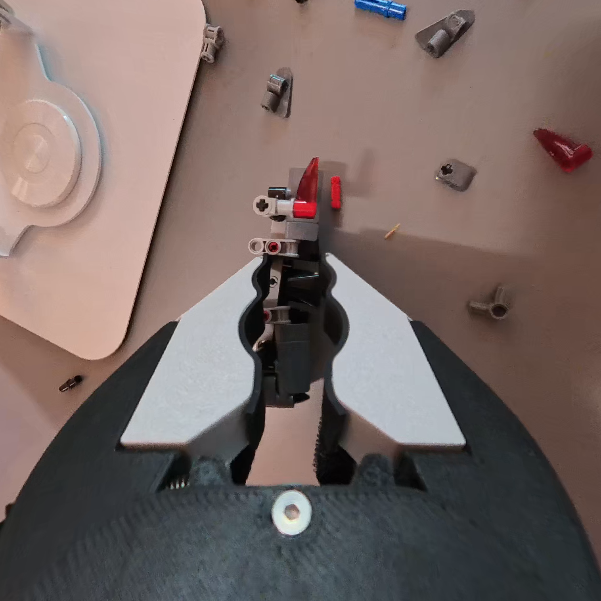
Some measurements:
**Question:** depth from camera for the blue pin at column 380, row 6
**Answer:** ~5.5 inches.

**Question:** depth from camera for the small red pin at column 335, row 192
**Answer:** ~6.1 inches.

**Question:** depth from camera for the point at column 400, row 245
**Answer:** ~6.1 inches.

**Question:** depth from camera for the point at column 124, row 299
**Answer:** ~7.6 inches.

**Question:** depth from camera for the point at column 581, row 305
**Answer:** ~5.6 inches.

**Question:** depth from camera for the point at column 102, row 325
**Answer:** ~7.9 inches.

